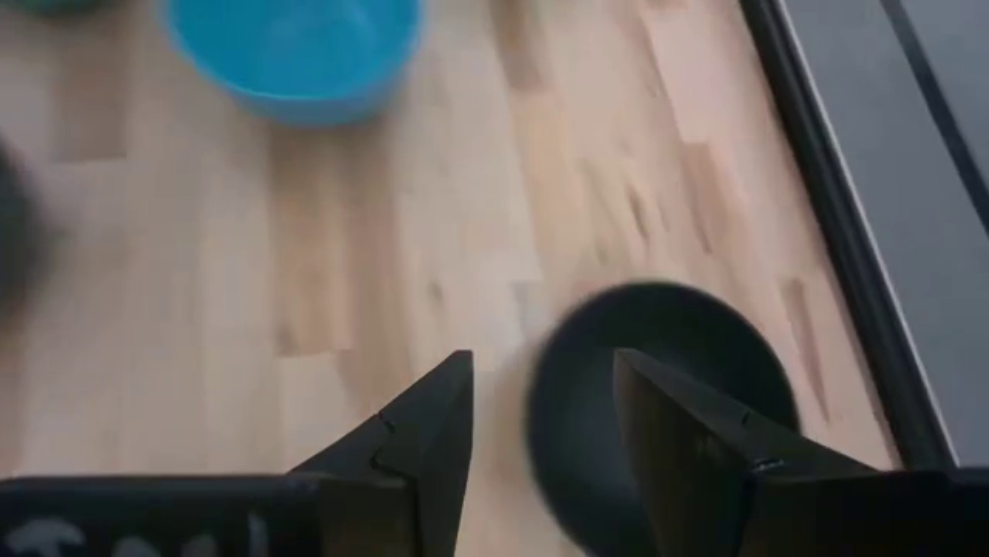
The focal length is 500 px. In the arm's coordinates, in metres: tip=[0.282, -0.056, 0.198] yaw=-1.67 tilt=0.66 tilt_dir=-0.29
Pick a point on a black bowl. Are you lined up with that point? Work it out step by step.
Black bowl: at (657, 317)
Where the gripper would land if it went straight down: (463, 405)
Offset right in the image ≈ 0.113 m
Offset up in the image ≈ 0.049 m
Image right, in the arm's axes = (cos(yaw), sin(yaw)) = (cos(-1.67), sin(-1.67)) = (-0.099, -0.995)
Image up, in the arm's axes = (-sin(yaw), cos(yaw)) = (0.995, -0.099)
Move = offset right × image right + offset up × image up = 0.113 × (-0.099, -0.995) + 0.049 × (0.995, -0.099) = (0.038, -0.117) m
Goal = tip + move = (0.282, -0.056) + (0.038, -0.117) = (0.320, -0.173) m
Distance to move = √(0.038² + (-0.117)²) = 0.123 m
Lined up (within 0.02 m)? 0.123 ≥ 0.02, so no
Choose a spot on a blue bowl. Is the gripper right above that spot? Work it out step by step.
Blue bowl: at (306, 56)
Where the gripper would land if it went straight down: (463, 405)
Offset right in the image ≈ -0.117 m
Offset up in the image ≈ 0.241 m
Image right, in the arm's axes = (cos(yaw), sin(yaw)) = (cos(-1.67), sin(-1.67)) = (-0.099, -0.995)
Image up, in the arm's axes = (-sin(yaw), cos(yaw)) = (0.995, -0.099)
Move = offset right × image right + offset up × image up = -0.117 × (-0.099, -0.995) + 0.241 × (0.995, -0.099) = (0.251, 0.093) m
Goal = tip + move = (0.282, -0.056) + (0.251, 0.093) = (0.533, 0.037) m
Distance to move = √(0.251² + 0.093²) = 0.268 m
Lined up (within 0.02 m)? 0.268 ≥ 0.02, so no
